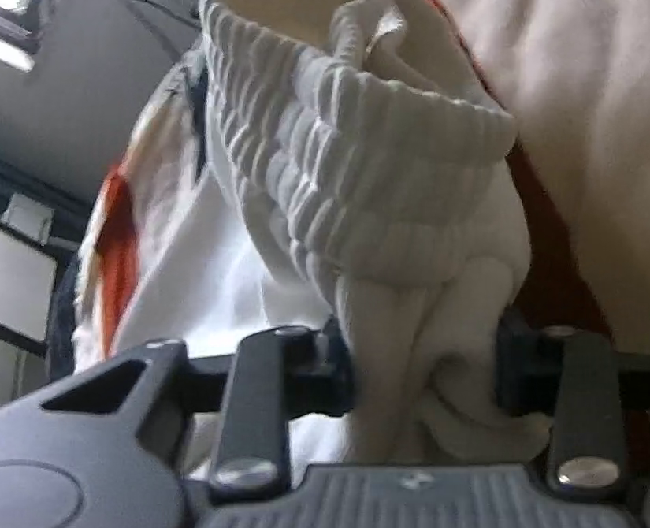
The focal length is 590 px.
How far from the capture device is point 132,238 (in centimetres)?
63.5

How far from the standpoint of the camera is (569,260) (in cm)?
21.0

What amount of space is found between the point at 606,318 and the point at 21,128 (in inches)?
83.66

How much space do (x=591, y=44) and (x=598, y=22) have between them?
12mm

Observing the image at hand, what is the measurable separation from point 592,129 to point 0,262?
1.588m

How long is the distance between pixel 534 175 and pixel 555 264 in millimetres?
43

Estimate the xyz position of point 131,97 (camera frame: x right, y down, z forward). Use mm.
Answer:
(-670, -534, 1849)

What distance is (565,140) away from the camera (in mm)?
225

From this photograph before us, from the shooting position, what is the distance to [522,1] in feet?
0.883

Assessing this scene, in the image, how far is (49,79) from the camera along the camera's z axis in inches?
69.87

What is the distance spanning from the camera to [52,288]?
1.562 m

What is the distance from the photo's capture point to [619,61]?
0.211m

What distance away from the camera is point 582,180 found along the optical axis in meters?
0.213

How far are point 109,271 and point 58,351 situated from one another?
0.175 m

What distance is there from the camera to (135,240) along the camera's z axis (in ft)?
2.054

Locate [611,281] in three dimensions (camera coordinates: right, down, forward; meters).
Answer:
(0.102, 0.009, 0.193)

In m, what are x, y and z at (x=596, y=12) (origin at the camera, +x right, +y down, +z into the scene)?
(0.122, -0.113, 0.227)
